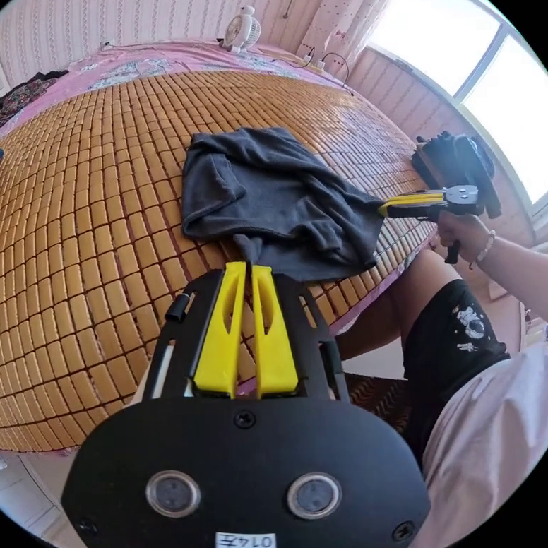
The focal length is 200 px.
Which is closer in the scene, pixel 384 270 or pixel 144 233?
pixel 144 233

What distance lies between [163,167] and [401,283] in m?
0.495

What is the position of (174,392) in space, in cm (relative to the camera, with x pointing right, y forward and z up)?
(-3.2, 5.4, -4.0)

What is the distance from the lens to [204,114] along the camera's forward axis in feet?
0.996

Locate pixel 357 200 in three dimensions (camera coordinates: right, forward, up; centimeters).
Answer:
(13.3, 28.4, 11.1)

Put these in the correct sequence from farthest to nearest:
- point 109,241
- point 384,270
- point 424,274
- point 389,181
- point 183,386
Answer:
point 389,181, point 424,274, point 384,270, point 109,241, point 183,386

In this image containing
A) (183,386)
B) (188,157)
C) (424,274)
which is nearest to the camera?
(183,386)

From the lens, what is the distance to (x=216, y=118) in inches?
12.17

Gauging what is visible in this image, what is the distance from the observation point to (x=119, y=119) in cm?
23.4

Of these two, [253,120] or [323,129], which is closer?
[253,120]

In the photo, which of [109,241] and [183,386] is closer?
[183,386]

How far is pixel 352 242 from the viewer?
257 millimetres

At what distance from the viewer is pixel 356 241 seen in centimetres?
25.5

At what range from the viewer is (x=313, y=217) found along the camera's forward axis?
0.840 ft

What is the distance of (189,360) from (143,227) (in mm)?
193

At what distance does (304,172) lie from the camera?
27.0 centimetres

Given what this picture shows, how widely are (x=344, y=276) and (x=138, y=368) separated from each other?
0.838 ft

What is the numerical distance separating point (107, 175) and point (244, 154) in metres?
0.204

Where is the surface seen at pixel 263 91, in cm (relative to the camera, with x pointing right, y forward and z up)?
(-1.4, 42.2, 52.4)

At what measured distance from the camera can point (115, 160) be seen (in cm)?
20.6

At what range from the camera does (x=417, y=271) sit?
370mm

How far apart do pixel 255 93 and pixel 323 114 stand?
8.41 inches

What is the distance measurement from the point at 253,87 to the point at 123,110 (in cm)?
37.4
